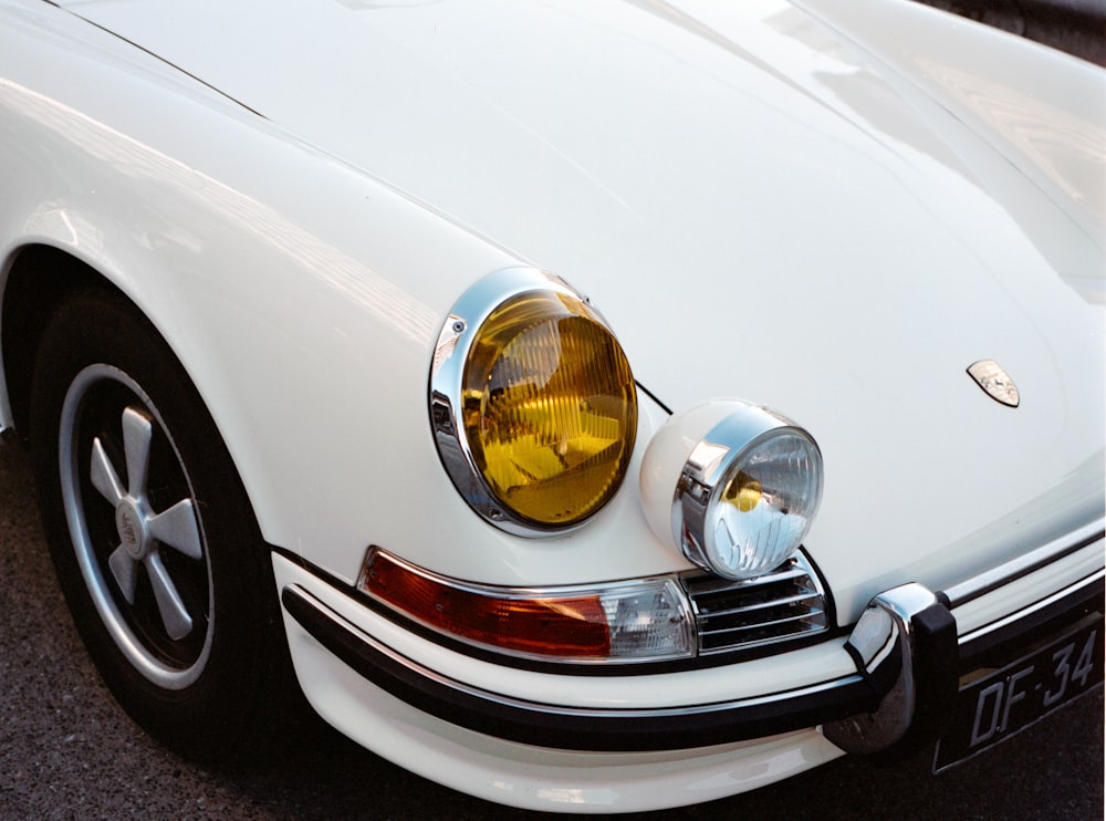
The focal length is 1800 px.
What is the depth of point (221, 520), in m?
1.69
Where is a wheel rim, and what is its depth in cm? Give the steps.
Position in the image: (136, 527)
Opposite edges: (92, 365), (180, 688)
Apparent span = sqrt((180 - 92)^2 + (688 - 365)^2) = 335 px
True span: about 35.0 cm
Distance from the camera = focal length * true span / apparent span = 1800 * 35.0 / 335 = 188.1 cm
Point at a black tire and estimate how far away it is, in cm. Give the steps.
Position in the image: (154, 533)
Opposite edges: (74, 298), (230, 759)
Apparent span = sqrt((230 - 74)^2 + (759 - 298)^2) = 487 px
True span: about 49.8 cm
Distance from the camera = focal length * true span / apparent span = 1800 * 49.8 / 487 = 184.1 cm
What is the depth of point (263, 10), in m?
2.10
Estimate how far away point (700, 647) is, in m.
1.55
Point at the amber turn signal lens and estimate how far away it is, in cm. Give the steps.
Position in the image: (540, 614)
Opposite edges: (357, 584), (692, 634)
Apparent span = sqrt((692 - 357)^2 + (634 - 584)^2) = 339 px
True span: about 29.0 cm
Distance from the camera = focal length * true span / apparent span = 1800 * 29.0 / 339 = 154.0 cm
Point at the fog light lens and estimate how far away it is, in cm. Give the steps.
Position in the image: (732, 486)
Opposite edges: (648, 448), (810, 523)
Apparent span = sqrt((810 - 648)^2 + (523 - 448)^2) = 179 px
True span: about 15.2 cm
Distance from the camera = focal length * true span / apparent span = 1800 * 15.2 / 179 = 152.8 cm
